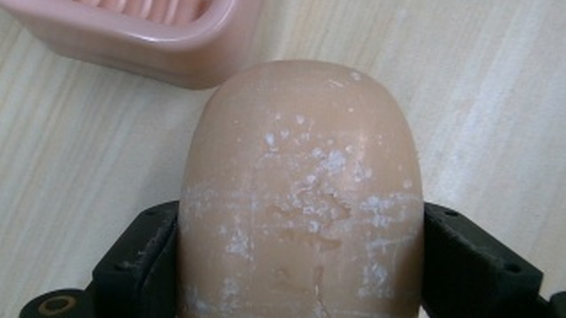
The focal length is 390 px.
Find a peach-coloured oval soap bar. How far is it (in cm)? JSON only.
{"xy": [300, 208], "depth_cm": 7.4}
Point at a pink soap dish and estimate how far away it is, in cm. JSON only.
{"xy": [172, 36], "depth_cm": 11.3}
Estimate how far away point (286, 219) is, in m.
0.074
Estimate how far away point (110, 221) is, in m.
0.146
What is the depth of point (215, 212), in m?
0.077
